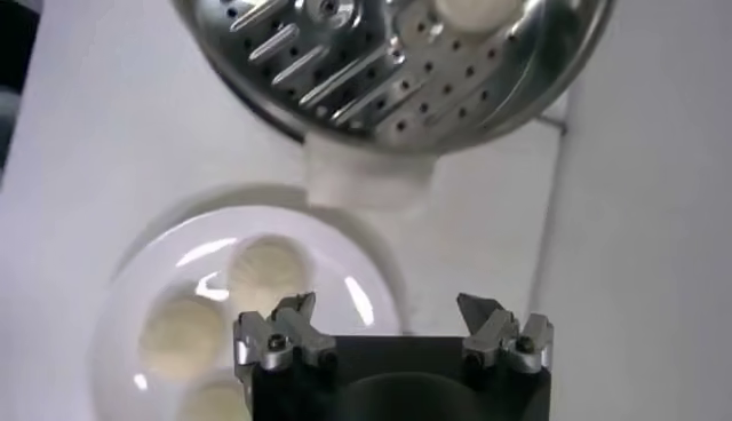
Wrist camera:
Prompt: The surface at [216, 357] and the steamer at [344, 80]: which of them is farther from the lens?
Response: Of the surface at [216, 357] and the steamer at [344, 80], the one sitting further away is the surface at [216, 357].

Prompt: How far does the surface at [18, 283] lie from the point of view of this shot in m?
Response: The image puts the surface at [18, 283] at a depth of 0.372 metres.

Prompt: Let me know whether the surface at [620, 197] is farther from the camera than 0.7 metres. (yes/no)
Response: No

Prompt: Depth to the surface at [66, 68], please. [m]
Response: Measured from the camera, the surface at [66, 68] is 0.382 metres away.

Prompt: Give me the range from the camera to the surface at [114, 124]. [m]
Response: The range from the camera to the surface at [114, 124] is 0.389 metres.

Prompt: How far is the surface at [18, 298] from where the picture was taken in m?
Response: From where the picture was taken, the surface at [18, 298] is about 0.372 metres away.

